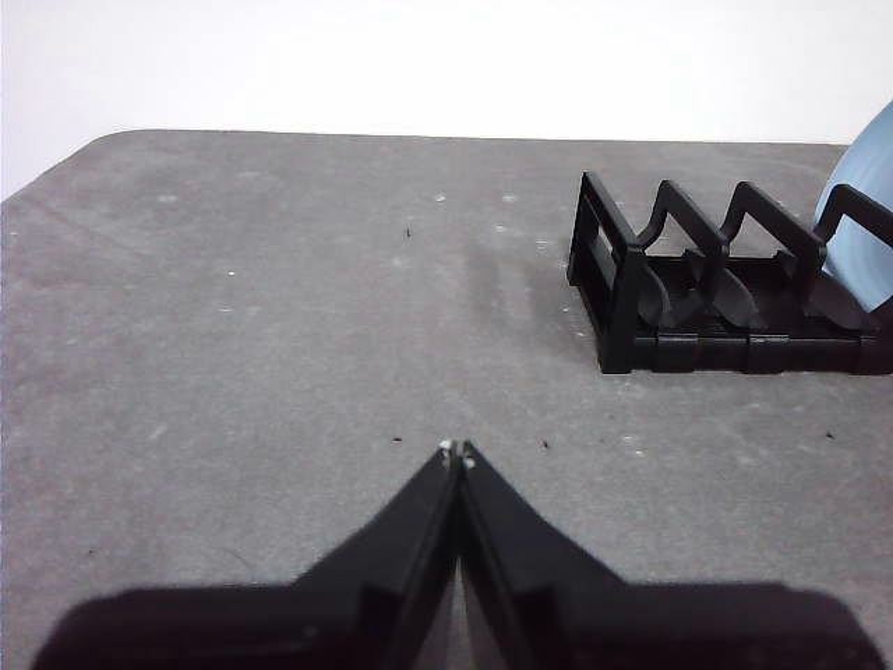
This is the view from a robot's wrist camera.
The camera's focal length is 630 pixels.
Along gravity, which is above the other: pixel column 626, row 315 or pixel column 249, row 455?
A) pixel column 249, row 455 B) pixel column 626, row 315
B
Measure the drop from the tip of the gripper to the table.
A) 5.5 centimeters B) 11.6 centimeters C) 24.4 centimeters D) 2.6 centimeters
B
